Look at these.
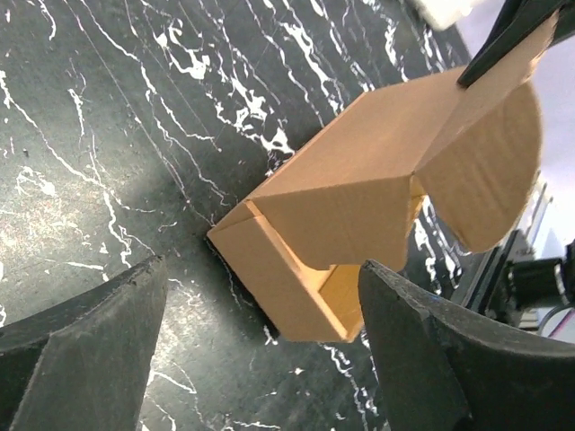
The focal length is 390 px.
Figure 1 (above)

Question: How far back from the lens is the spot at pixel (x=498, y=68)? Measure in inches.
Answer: ~7.5 inches

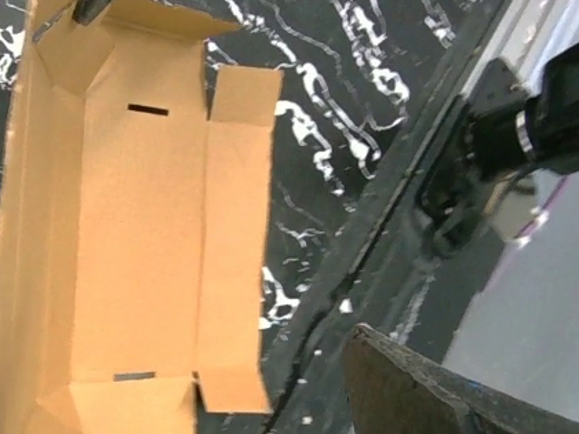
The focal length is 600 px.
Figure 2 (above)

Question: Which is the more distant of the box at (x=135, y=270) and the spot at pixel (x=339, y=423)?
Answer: the spot at pixel (x=339, y=423)

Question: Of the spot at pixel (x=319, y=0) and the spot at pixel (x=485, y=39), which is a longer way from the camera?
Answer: the spot at pixel (x=485, y=39)

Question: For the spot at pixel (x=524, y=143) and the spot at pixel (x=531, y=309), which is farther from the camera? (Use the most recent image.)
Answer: the spot at pixel (x=531, y=309)

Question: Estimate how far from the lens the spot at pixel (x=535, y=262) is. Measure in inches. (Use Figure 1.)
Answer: ~19.9 inches

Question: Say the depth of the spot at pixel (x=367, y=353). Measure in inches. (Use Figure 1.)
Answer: ~12.8 inches

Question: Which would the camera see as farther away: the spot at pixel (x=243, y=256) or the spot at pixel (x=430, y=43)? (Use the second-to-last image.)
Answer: the spot at pixel (x=430, y=43)

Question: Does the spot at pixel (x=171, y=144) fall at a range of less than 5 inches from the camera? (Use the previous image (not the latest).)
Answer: nope

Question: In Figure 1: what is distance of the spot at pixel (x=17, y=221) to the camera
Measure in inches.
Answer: ~7.2 inches

